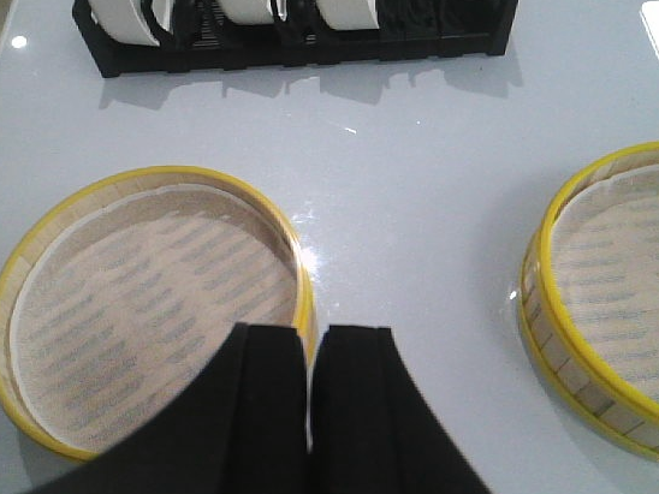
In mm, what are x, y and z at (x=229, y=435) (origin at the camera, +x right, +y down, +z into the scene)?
(-13, 25, 77)

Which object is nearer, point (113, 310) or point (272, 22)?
point (113, 310)

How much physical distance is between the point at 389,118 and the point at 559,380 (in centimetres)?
27.3

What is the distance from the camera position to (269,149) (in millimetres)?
538

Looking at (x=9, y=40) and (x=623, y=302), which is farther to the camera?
(x=9, y=40)

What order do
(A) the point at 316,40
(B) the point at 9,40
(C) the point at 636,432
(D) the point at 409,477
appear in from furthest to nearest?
1. (B) the point at 9,40
2. (A) the point at 316,40
3. (C) the point at 636,432
4. (D) the point at 409,477

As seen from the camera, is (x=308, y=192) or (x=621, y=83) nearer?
(x=308, y=192)

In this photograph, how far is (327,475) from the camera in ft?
0.248

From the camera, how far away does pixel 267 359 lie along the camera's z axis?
0.335ft

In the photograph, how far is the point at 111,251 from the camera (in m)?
0.456

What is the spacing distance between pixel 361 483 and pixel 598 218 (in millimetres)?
427

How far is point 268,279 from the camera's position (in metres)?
0.438

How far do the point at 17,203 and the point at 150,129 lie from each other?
0.444 feet

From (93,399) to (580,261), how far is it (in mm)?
353

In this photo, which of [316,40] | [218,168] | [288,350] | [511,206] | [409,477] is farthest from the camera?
[316,40]

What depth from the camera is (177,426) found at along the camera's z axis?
79mm

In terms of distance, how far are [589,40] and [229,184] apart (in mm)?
392

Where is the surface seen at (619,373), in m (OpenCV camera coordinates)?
(0.187, 0.081, 0.391)

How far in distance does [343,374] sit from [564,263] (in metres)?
0.370

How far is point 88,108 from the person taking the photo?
572 mm

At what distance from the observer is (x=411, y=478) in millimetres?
75

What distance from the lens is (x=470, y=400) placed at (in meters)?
0.420

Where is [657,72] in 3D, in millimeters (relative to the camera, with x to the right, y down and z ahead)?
(305, -163, 561)
